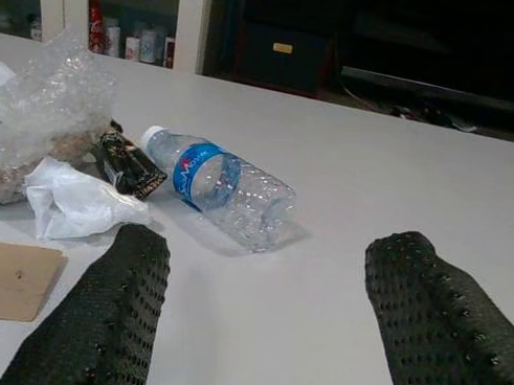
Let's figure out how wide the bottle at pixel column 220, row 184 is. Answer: roughly 5.2 cm
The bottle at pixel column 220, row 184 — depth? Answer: roughly 31.1 cm
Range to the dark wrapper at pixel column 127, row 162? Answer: roughly 33.2 cm
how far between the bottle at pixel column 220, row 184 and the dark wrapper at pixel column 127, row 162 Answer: roughly 7.8 cm
